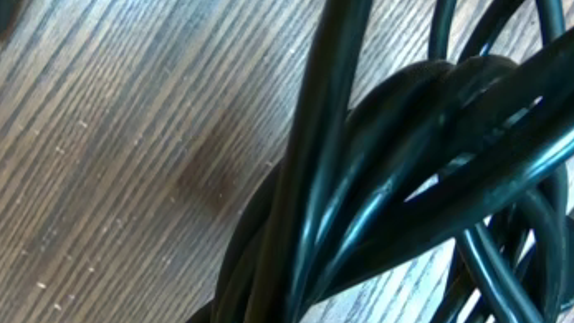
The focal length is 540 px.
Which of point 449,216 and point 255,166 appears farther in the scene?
point 255,166

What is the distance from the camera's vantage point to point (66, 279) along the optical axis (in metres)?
0.199

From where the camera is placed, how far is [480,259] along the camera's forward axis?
109 millimetres

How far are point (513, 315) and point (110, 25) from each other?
15.0 centimetres

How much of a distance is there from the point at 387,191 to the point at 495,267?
4.5 cm

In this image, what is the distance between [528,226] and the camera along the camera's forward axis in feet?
0.376

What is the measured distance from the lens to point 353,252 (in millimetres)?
80

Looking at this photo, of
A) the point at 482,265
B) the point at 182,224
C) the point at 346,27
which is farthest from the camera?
the point at 182,224

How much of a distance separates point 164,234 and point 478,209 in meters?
0.149

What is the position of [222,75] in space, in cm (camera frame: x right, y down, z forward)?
(-2.4, -3.1, 19.5)

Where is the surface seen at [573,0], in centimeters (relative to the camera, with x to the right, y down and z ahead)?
(11.1, -6.3, 21.8)

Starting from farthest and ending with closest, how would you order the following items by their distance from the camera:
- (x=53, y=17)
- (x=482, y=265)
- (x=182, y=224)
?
(x=182, y=224) → (x=53, y=17) → (x=482, y=265)

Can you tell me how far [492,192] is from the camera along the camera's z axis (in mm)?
75

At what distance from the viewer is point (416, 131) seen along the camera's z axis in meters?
0.082

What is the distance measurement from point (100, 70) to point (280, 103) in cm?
6.6

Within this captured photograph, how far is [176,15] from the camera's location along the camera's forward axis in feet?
0.611

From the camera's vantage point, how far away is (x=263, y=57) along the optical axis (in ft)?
0.645

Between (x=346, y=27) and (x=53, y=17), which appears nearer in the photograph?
(x=346, y=27)

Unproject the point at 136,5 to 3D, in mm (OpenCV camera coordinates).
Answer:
(-52, -54, 182)

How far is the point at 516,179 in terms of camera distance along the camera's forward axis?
7.5 centimetres

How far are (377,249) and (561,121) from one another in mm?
30

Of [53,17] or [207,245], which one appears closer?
[53,17]

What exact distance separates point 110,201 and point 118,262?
0.082 ft
